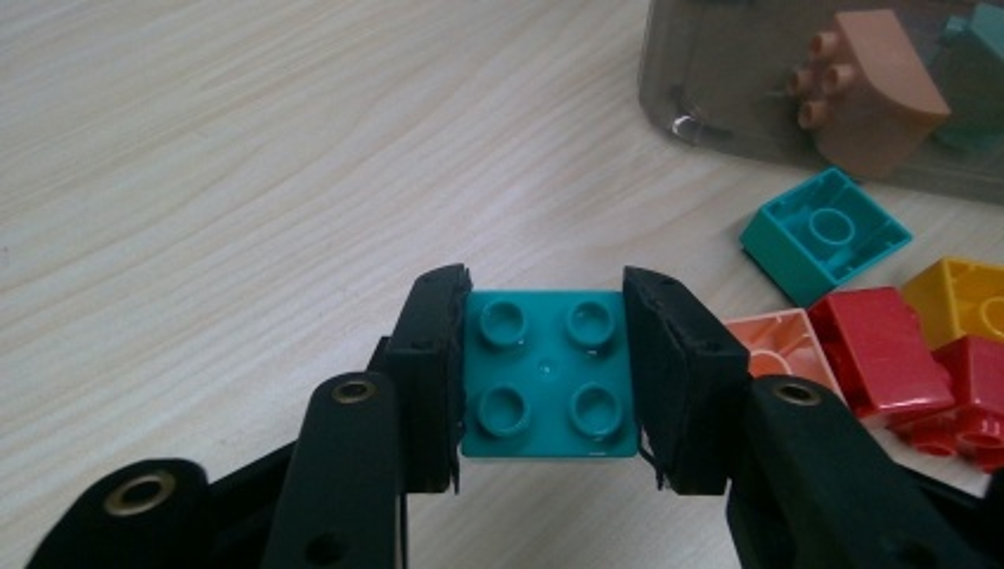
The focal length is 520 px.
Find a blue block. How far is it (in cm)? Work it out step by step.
Location: (545, 337)
Endpoints: (549, 292), (549, 456)
Size in pixels = 456 - 292 = 164 px
Real size ≈ 3.2 cm
Depth = focal length * real size / size in pixels = 520 * 3.2 / 164 = 10.1 cm
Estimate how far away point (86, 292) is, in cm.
17.9
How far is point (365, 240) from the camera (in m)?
0.18
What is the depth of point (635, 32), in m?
0.23
